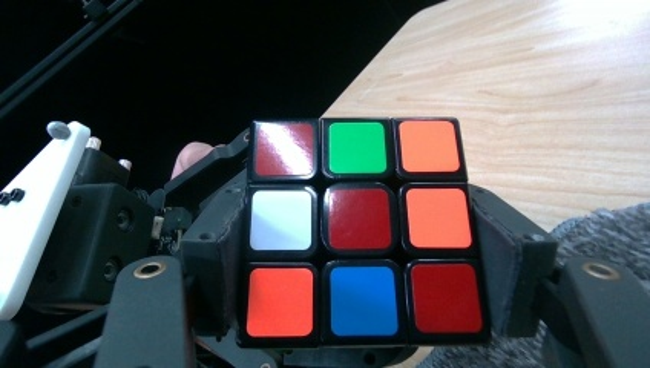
Prompt: For the surface at (540,48) and the surface at (92,227), which is farther from the camera?
Response: the surface at (540,48)

Prompt: Distance from camera to the surface at (400,318): does it exceed 10 cm? (Y/N)
Response: N

Prompt: In terms of distance from the camera, by what margin does the surface at (377,62) exceed the surface at (411,190)?
Response: 47.7 cm

Prompt: For the surface at (359,55) and the surface at (526,241), how much farther from the camera is the first?
Response: 120.8 cm

